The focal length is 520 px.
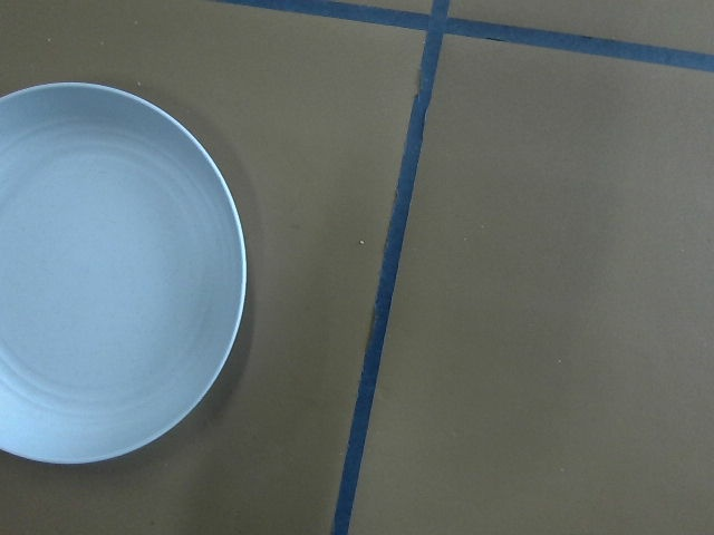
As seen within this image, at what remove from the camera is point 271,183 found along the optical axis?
326 mm

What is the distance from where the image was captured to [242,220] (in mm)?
328

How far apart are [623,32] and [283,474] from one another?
33.9 centimetres

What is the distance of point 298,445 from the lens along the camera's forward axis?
0.322 meters

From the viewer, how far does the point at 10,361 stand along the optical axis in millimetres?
327

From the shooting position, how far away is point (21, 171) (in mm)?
329

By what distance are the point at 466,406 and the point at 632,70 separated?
22.4 cm

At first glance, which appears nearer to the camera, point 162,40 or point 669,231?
point 669,231

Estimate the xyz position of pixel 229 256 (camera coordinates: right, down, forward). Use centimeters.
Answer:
(-7.9, -0.5, 31.5)

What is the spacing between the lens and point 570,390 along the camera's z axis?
1.011 ft

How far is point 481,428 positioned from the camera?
0.313m

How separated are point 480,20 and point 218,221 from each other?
20.2cm

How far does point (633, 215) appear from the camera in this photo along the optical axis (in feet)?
1.003

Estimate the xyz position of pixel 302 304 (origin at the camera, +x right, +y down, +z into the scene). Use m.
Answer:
(-0.035, 0.025, 0.324)

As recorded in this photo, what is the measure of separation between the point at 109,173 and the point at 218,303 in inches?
4.36

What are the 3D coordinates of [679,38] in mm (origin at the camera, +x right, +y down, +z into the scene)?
(191, -135, 304)

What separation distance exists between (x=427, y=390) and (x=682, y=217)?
0.182 meters

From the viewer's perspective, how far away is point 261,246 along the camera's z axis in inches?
12.84

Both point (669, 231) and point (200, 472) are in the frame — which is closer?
point (669, 231)

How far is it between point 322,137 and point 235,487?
0.746ft
